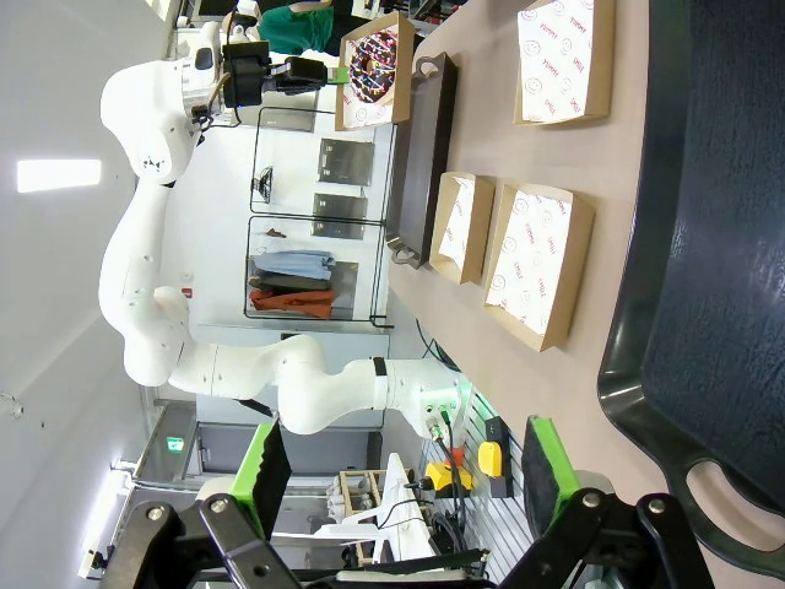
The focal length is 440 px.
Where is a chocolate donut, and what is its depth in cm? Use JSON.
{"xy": [372, 68], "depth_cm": 49.3}
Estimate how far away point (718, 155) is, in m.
0.218
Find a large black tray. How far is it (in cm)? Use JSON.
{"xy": [677, 336], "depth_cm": 25.6}
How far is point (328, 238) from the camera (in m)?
4.199
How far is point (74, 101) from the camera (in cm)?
210.7
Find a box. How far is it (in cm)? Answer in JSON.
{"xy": [582, 214], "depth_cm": 35.6}
